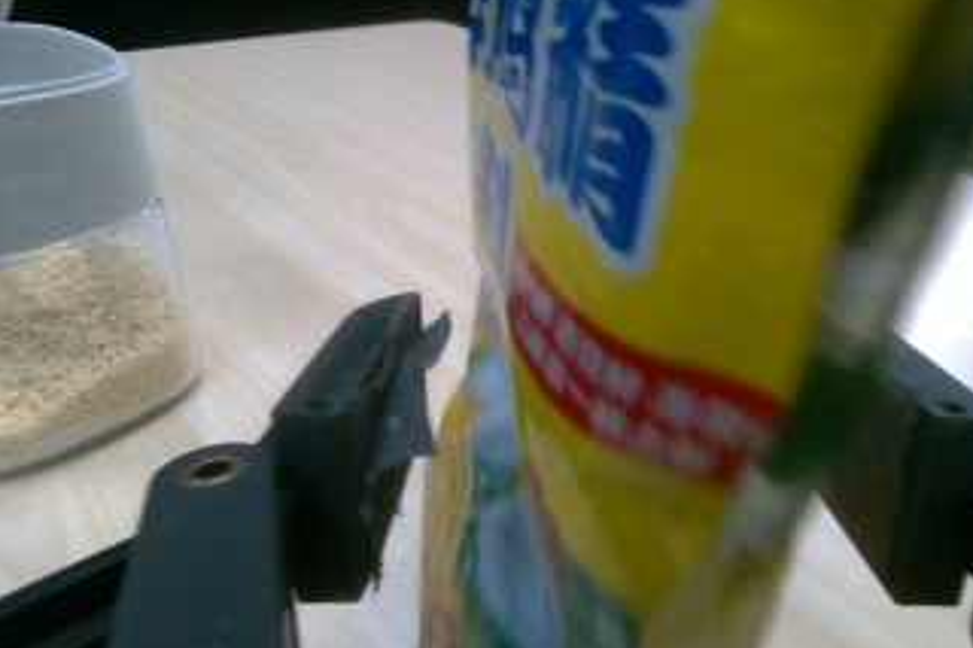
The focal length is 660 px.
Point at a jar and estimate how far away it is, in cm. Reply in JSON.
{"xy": [47, 345], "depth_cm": 18.3}
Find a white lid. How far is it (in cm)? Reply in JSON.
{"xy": [22, 168], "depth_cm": 15.0}
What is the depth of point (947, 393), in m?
0.073
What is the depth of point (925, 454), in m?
0.070
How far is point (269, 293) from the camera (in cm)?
27.1
